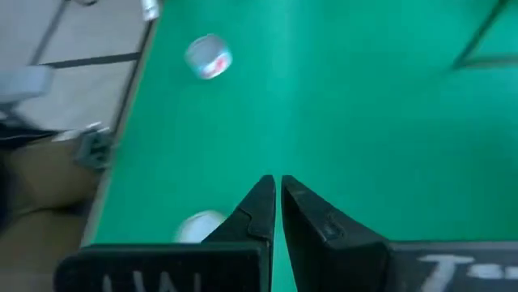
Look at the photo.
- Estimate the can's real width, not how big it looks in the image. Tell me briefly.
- Just about 68 mm.
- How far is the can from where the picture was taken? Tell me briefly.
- Looks like 442 mm.
